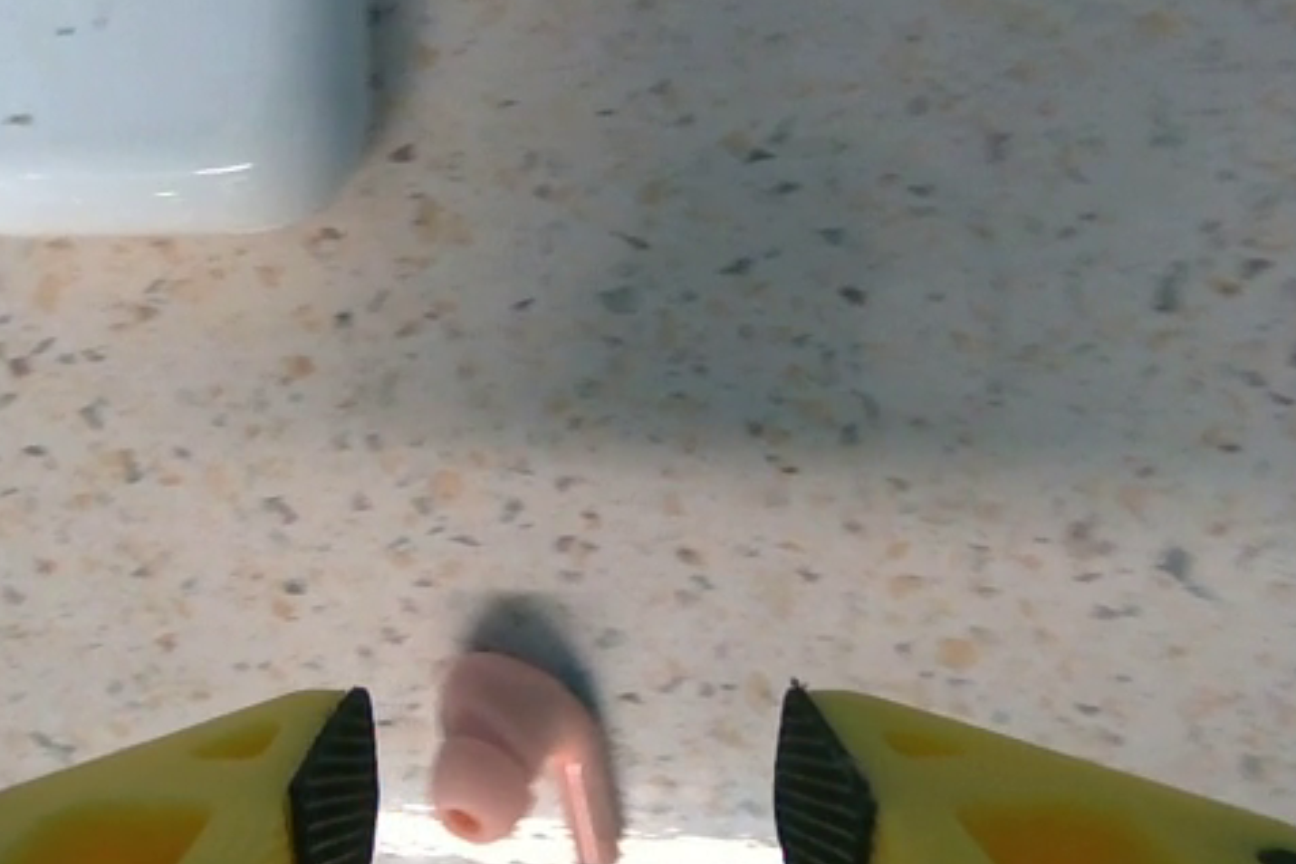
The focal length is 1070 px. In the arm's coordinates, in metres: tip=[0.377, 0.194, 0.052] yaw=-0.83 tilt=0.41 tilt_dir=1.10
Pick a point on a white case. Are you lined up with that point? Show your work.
White case: pixel (123, 25)
Going straight down, the gripper lands at: (623, 596)
Offset right in the picture ≈ -0.051 m
Offset up in the picture ≈ 0.068 m
Picture right, in the arm's axes = (cos(yaw), sin(yaw)) = (cos(-0.83), sin(-0.83)) = (0.675, -0.738)
Picture up, in the arm's axes = (-sin(yaw), cos(yaw)) = (0.738, 0.675)
Move = offset right * picture right + offset up * picture up = -0.051 * (0.675, -0.738) + 0.068 * (0.738, 0.675) = (0.016, 0.084) m
Target = tip + move = (0.377, 0.194) + (0.016, 0.084) = (0.393, 0.278) m
Distance to move = sqrt(0.016^2 + 0.084^2) = 0.086 m
Lined up (within 0.02 m)? 0.086 >= 0.02, so no
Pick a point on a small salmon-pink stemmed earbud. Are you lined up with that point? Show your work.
Small salmon-pink stemmed earbud: pixel (514, 724)
Going straight down, the gripper lands at: (623, 596)
Offset right in the picture ≈ -0.013 m
Offset up in the picture ≈ -0.014 m
Picture right, in the arm's axes = (cos(yaw), sin(yaw)) = (cos(-0.83), sin(-0.83)) = (0.675, -0.738)
Picture up, in the arm's axes = (-sin(yaw), cos(yaw)) = (0.738, 0.675)
Move = offset right * picture right + offset up * picture up = -0.013 * (0.675, -0.738) + (-0.014) * (0.738, 0.675) = (-0.019, 0.000) m
Target = tip + move = (0.377, 0.194) + (-0.019, 0.000) = (0.358, 0.194) m
Distance to move = sqrt((-0.019)^2 + 0.000^2) = 0.019 m
Lined up (within 0.02 m)? 0.019 < 0.02, so yes
